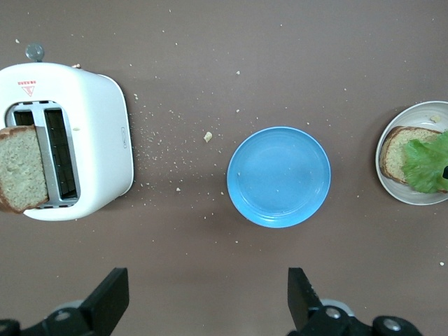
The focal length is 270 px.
Operator: If the toaster were pushed sideways toward the image's nearest edge, would it go left or right?
Robot: Left.
Operator: If the camera image were accidentally flipped horizontally twice, which side of the gripper would the toaster be on, left or right?
Robot: Left.
